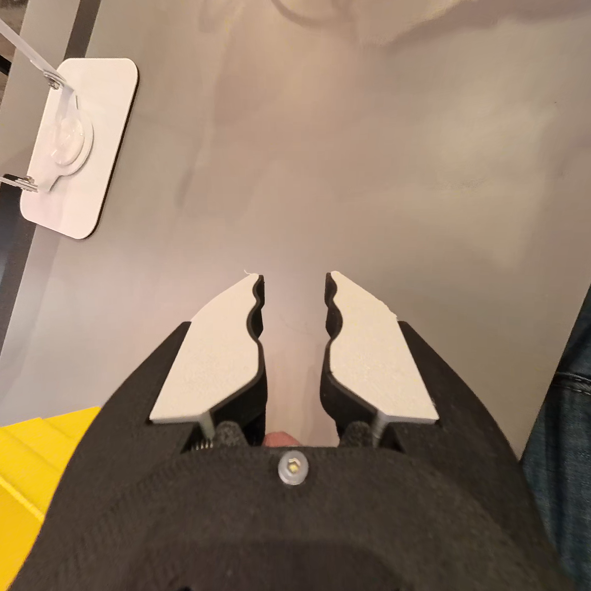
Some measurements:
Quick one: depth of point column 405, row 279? Looks like 18.8 centimeters.
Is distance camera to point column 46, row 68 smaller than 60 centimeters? Yes.
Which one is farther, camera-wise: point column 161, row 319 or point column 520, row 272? Point column 161, row 319 lies farther out.
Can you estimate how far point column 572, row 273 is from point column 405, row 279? Just about 9.6 centimeters.
